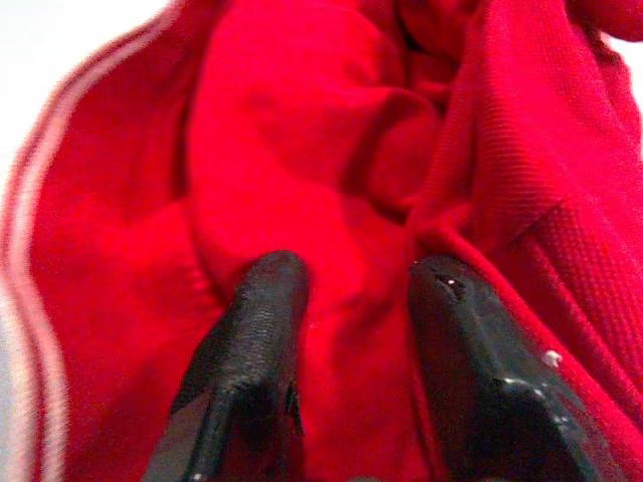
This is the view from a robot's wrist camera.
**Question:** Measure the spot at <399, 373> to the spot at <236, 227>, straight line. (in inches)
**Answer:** About 2.1 inches.

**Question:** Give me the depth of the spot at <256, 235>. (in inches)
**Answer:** About 4.2 inches.

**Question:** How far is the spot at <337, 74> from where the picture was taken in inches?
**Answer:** About 5.2 inches.

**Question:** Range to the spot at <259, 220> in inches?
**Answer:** About 4.3 inches.

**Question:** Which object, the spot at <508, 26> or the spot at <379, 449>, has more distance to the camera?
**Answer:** The spot at <508, 26>.

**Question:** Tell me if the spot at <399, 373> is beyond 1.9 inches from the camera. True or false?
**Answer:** True.

